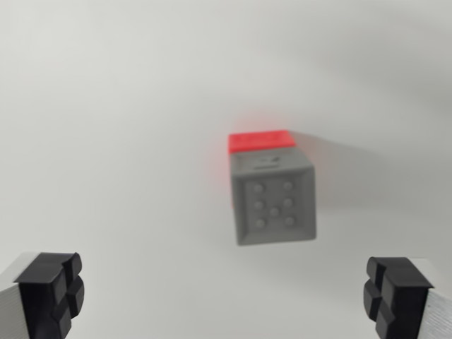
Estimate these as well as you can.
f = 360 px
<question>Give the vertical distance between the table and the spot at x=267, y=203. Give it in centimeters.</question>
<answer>about 10.2 centimetres</answer>
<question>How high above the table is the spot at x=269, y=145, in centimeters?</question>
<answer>about 5.1 centimetres</answer>
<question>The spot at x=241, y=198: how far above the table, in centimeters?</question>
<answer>about 10.3 centimetres</answer>
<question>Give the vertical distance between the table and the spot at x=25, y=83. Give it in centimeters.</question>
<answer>about 0.0 centimetres</answer>
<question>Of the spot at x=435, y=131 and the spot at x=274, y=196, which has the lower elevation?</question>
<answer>the spot at x=435, y=131</answer>
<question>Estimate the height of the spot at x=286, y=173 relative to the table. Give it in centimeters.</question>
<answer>about 10.3 centimetres</answer>
